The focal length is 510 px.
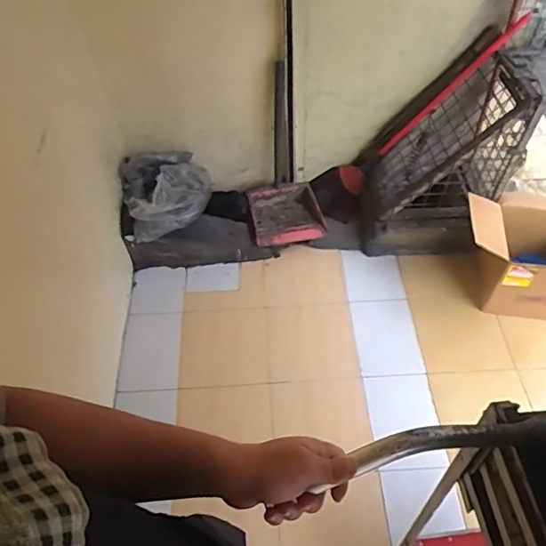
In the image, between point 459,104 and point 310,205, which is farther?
point 310,205

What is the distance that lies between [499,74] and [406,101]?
0.323 m

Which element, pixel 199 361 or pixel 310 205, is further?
pixel 310 205

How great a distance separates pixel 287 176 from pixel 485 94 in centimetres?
75.6

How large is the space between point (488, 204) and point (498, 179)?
16.9 centimetres

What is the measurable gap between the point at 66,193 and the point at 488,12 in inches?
55.78

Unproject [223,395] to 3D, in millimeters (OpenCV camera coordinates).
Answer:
(-157, 389, 1622)

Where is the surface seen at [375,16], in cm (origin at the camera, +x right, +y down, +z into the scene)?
(33.3, -83.3, 165.6)

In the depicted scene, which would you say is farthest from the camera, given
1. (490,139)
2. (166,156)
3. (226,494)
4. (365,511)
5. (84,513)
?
(166,156)

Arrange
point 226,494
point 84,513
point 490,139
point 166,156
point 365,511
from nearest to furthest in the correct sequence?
1. point 84,513
2. point 226,494
3. point 365,511
4. point 490,139
5. point 166,156

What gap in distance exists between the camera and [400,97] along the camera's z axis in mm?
1861

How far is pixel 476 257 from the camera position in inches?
71.21

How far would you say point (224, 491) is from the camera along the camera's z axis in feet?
1.660

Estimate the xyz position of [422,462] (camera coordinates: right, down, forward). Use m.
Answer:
(0.431, 0.546, 1.468)

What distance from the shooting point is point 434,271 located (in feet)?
6.134

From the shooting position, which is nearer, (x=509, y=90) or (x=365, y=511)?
(x=365, y=511)

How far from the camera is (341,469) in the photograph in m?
0.524

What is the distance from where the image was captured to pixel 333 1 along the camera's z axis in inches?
62.74

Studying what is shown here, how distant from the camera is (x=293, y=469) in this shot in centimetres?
50.4

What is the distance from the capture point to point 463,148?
5.421 ft

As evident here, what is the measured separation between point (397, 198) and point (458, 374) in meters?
0.641

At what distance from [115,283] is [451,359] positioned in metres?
1.136

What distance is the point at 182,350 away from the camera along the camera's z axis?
1.701 m
